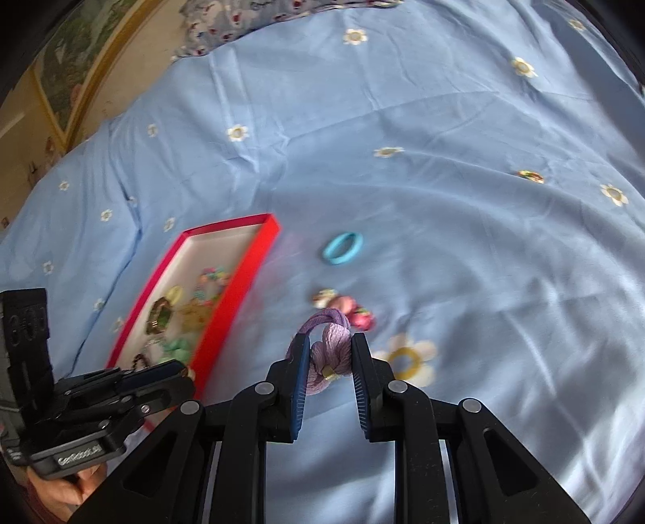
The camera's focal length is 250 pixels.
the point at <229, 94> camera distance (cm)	41.1
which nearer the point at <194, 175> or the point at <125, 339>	point at <125, 339>
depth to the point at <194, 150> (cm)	48.5
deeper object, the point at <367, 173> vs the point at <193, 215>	point at <193, 215>
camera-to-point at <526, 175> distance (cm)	19.0
